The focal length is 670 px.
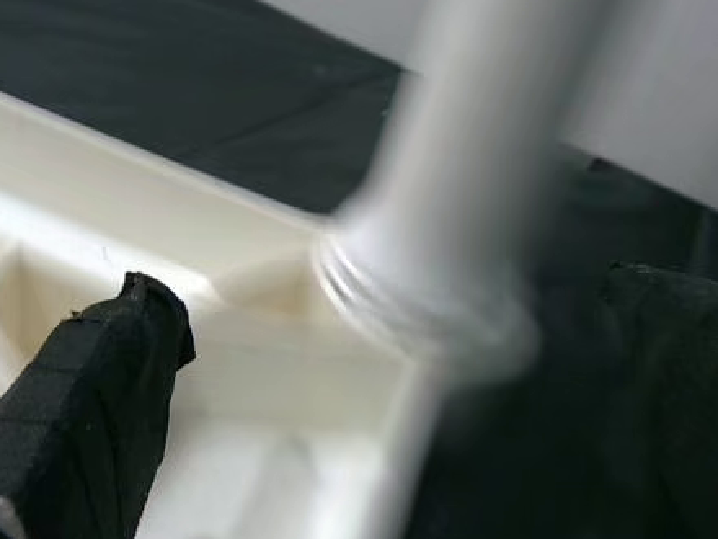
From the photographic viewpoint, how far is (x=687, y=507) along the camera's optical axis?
0.079 m

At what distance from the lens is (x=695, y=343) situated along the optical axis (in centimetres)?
8.1

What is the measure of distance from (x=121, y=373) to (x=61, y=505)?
0.017 m

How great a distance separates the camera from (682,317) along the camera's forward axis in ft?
0.276

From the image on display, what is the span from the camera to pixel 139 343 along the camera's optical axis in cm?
8.4

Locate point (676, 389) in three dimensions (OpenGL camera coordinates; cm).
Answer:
(3.9, -1.5, -8.3)

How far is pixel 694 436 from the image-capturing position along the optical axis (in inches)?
3.11

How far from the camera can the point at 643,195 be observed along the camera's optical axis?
1.393 ft

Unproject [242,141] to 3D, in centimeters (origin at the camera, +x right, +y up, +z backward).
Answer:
(-5.9, 6.6, -34.2)

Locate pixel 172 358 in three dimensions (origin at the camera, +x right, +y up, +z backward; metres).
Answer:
(-0.027, -0.013, -0.098)

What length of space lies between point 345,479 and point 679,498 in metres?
0.119

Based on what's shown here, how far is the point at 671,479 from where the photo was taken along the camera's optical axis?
0.084m

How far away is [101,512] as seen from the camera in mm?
74

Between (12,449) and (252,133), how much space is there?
303 millimetres

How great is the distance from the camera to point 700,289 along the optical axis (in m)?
0.085

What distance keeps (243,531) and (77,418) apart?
0.368ft
